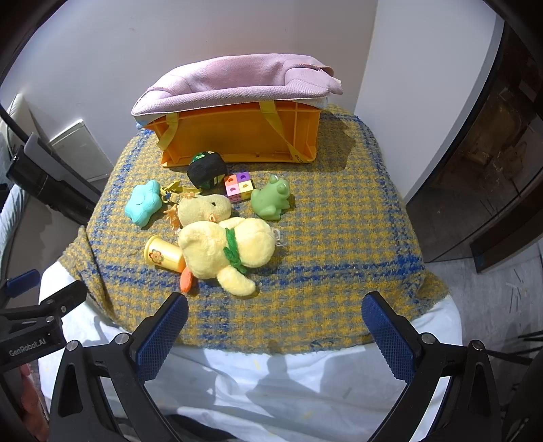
- In three-dimensional space, how far apart are the point at (147,366) and the point at (351,67) in inches? Round it.
- Around 25 in
- Along the viewing direction, how far away is the point at (309,267) in inches? Round it.
- Around 10 in
- Figure out whether the point at (205,322) or the point at (262,193) is nearer the camera.
- The point at (205,322)
- how far between the point at (266,125) and the point at (262,193)
[inches] Round it.
- Around 4 in
- Could you check if the point at (351,67) is closer to the camera than 6.7 in?
- No
